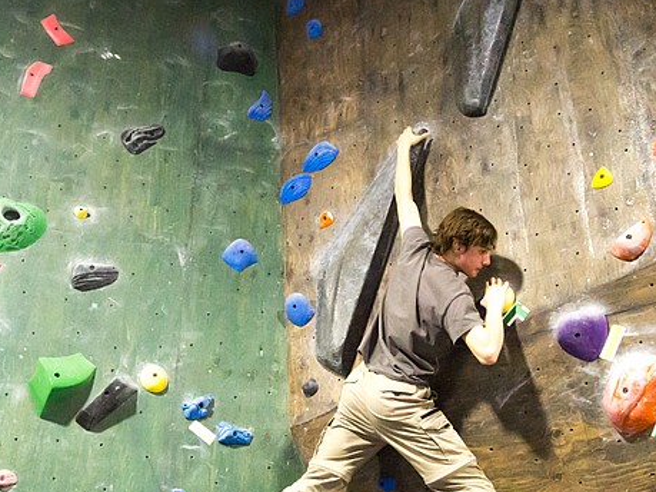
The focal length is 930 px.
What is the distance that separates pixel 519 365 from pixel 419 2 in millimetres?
1700

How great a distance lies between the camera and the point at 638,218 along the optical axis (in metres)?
2.83

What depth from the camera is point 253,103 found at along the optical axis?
416 cm

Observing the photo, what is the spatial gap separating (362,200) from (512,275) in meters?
0.74

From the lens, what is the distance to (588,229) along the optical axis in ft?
9.62

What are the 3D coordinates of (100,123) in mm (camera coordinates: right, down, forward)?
(-936, -499, 3849)

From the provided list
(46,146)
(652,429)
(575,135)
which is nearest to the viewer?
(652,429)

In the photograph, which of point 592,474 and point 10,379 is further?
point 10,379

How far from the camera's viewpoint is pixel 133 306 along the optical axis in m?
3.51

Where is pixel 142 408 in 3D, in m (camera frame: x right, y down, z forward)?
(-0.67, 0.59, 3.34)

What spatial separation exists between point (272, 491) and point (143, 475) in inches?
18.5

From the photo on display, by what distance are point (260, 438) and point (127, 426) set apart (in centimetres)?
49

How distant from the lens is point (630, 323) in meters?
2.73

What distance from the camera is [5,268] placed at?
11.2ft

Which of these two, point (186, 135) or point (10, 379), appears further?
point (186, 135)

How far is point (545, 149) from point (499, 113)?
26 centimetres

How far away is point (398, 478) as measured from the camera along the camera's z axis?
3.15 meters

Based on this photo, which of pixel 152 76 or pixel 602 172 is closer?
pixel 602 172

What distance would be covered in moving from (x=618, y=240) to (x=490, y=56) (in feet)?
3.10

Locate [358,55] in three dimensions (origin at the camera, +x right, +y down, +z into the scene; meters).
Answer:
(0.13, -0.81, 4.00)

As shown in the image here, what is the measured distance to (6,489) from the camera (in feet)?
10.0

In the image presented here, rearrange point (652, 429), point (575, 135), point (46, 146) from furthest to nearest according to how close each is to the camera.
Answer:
1. point (46, 146)
2. point (575, 135)
3. point (652, 429)

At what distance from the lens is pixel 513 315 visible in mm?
2966
